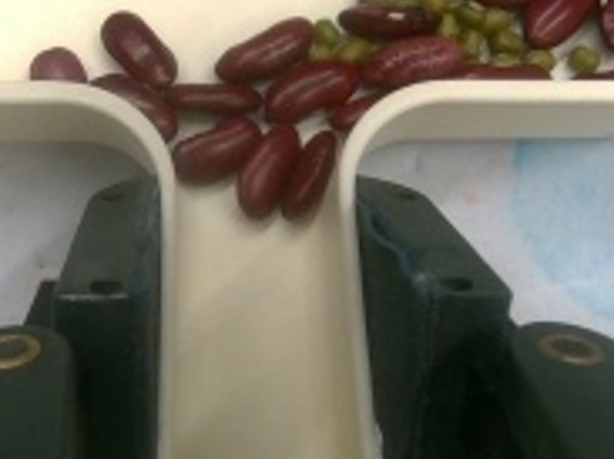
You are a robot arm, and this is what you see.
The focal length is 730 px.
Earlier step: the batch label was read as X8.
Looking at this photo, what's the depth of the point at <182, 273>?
around 103 millimeters

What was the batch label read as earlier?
The batch label was read as X8.

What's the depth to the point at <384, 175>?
around 113 millimeters

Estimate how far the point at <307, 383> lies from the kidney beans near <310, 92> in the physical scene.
around 41 millimeters

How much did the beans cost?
I can't tell the price of the beans from a photo.

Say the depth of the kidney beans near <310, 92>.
around 106 millimeters

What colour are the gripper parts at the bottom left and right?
They are a very dark, blackish green.

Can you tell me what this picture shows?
Dark red beans and small green ones sit on a cream-coloured surface that narrows into a channel between two dark gripper parts.

